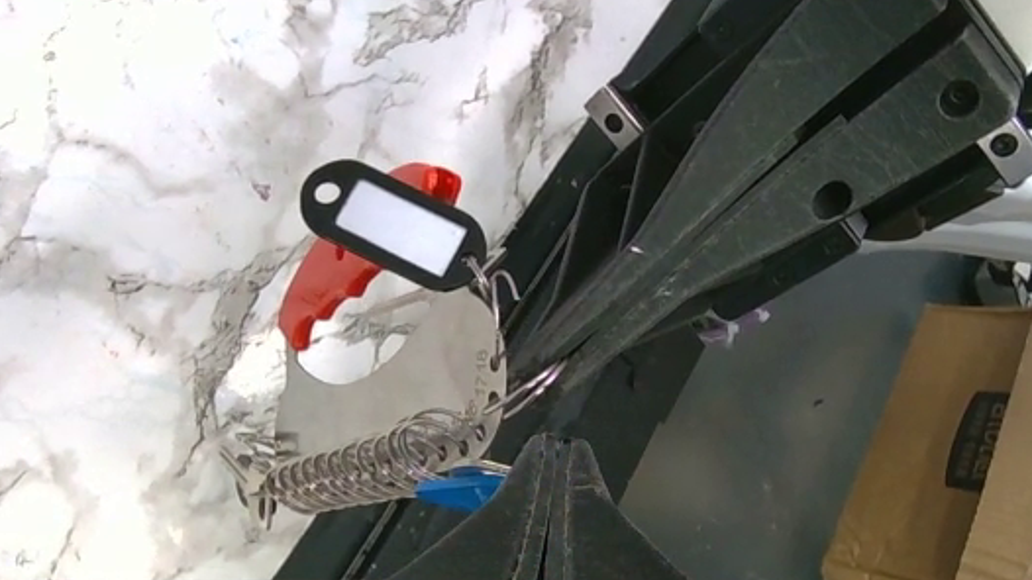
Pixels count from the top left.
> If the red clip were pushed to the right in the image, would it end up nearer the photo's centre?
Yes
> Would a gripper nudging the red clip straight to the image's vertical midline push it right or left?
Right
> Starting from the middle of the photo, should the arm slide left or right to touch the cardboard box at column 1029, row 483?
Right
